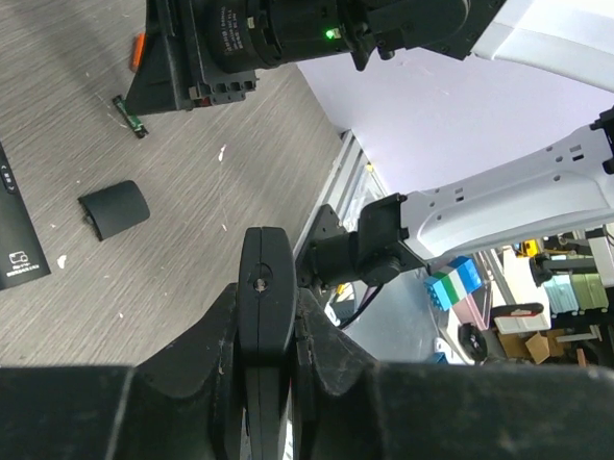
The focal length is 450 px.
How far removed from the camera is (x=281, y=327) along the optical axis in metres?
0.096

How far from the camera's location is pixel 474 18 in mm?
274

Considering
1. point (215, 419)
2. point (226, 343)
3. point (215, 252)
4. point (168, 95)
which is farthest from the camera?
point (215, 252)

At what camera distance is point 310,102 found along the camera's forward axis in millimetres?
722

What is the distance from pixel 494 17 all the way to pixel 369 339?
1.562 feet

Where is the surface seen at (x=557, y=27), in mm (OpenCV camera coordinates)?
(151, -123, 284)

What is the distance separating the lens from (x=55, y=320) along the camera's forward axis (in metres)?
0.305

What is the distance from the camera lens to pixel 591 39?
0.955 feet

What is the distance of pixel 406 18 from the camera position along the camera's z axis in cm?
26.5

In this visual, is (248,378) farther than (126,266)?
No

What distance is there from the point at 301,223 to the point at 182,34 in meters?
0.323

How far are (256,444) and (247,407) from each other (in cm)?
1.3

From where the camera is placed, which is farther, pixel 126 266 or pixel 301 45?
pixel 126 266

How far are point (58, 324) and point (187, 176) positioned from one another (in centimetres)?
19.8

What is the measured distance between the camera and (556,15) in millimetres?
278

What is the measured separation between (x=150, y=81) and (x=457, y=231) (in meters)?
0.324

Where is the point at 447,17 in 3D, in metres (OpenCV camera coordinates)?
(0.079, -0.121, 0.262)

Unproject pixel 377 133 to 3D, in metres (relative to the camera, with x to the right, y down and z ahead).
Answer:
(0.121, -0.168, 0.797)

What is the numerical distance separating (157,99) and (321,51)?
0.471 ft

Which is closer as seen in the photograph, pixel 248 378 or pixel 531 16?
pixel 248 378

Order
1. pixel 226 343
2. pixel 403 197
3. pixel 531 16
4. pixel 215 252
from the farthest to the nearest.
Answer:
pixel 403 197 > pixel 215 252 > pixel 531 16 > pixel 226 343

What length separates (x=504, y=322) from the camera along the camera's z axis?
111.4 centimetres

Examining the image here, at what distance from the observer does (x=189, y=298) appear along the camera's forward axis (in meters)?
0.413
